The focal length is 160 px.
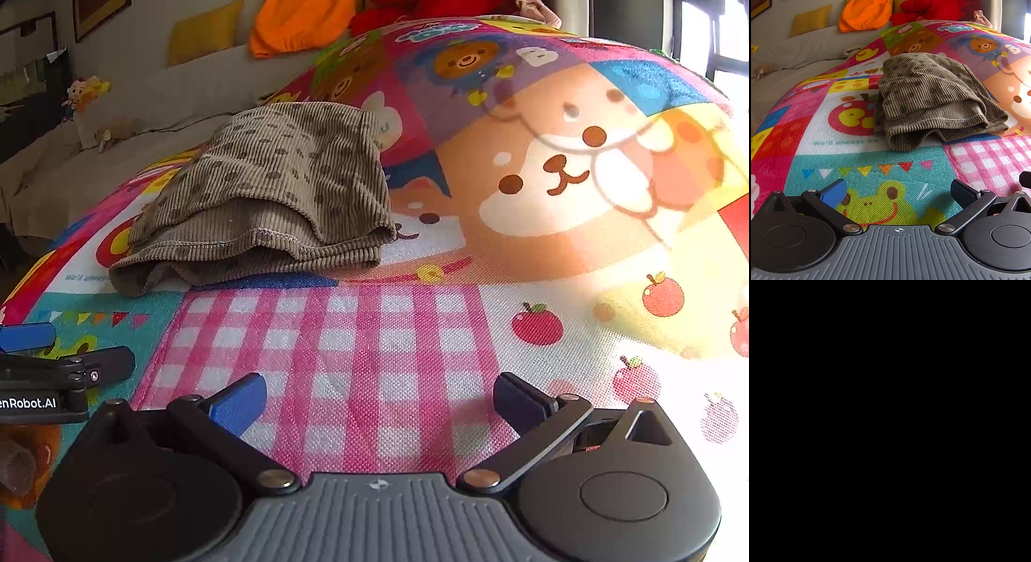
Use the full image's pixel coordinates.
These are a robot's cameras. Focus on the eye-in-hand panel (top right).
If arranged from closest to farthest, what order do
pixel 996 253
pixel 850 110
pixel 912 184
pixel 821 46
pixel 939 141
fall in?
pixel 996 253
pixel 912 184
pixel 939 141
pixel 850 110
pixel 821 46

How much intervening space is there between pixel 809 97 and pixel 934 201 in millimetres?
343

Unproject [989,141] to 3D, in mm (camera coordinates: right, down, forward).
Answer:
(143, 2, 205)

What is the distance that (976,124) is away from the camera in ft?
0.643

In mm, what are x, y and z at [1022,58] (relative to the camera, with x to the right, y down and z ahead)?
(350, -223, 284)

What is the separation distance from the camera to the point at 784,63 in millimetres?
1094

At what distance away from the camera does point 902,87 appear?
0.223 m

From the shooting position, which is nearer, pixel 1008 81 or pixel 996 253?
pixel 996 253

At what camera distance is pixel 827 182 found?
157mm

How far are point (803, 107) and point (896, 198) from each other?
27.7cm

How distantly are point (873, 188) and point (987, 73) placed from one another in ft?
1.311

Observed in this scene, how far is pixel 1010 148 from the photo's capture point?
0.192 metres

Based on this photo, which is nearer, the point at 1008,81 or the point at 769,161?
the point at 769,161

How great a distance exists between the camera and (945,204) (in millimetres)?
136

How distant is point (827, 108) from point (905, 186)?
0.211 m

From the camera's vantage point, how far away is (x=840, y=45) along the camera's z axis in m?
0.963

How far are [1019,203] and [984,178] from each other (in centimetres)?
8.9

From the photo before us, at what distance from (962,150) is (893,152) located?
0.087m

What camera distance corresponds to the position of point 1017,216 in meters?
0.055

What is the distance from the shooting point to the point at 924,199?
14.3 cm

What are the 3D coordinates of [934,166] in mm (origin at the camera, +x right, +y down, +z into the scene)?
(48, 30, 174)

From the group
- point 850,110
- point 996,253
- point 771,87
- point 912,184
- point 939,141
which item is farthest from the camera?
point 771,87

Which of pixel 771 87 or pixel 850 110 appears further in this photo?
pixel 771 87
